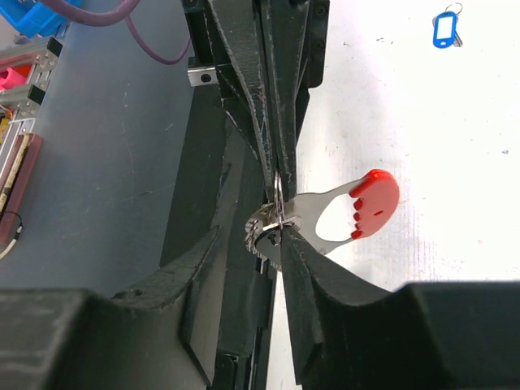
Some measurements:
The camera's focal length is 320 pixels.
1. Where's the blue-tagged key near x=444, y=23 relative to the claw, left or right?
Right
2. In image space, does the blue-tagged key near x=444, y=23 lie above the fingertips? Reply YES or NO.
YES
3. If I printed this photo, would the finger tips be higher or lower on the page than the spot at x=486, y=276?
Higher
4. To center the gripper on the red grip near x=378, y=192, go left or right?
Right
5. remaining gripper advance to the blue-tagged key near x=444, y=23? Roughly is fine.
31 centimeters
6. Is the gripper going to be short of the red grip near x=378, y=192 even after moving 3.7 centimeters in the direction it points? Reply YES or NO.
NO
